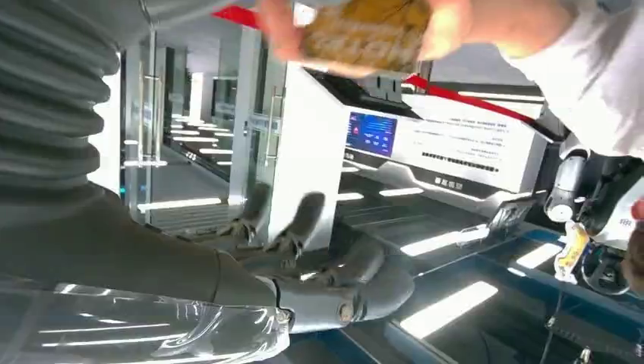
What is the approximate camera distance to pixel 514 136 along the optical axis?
16.990 ft

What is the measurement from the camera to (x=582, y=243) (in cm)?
140.4

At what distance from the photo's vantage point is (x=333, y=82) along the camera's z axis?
4.045ft

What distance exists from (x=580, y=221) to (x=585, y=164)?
0.813 feet

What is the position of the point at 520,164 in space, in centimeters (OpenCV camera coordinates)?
(311.2, -30.7, 512.5)

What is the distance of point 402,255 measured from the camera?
10.867 ft

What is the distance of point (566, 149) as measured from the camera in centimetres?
146.1

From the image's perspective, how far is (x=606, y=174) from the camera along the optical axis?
1.388 metres

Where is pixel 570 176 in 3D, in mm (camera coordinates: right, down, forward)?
(1082, -35, 1418)

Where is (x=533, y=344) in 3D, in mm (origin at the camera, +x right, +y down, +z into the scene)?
(1668, 1269, 2569)

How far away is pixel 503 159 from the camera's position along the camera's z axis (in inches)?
207.82

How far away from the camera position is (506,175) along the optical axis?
5.256 metres

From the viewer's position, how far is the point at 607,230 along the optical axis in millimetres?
1319
